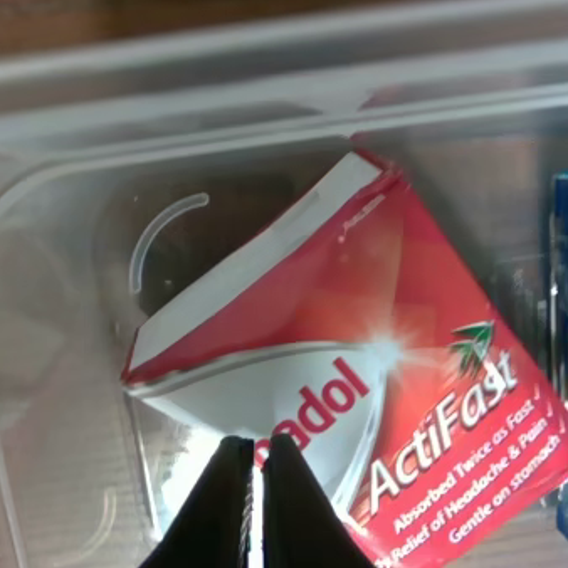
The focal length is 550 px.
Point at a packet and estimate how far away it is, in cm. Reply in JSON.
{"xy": [333, 343], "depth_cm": 10.0}
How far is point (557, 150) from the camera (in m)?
0.14
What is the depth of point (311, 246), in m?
0.10
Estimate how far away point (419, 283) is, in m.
0.10
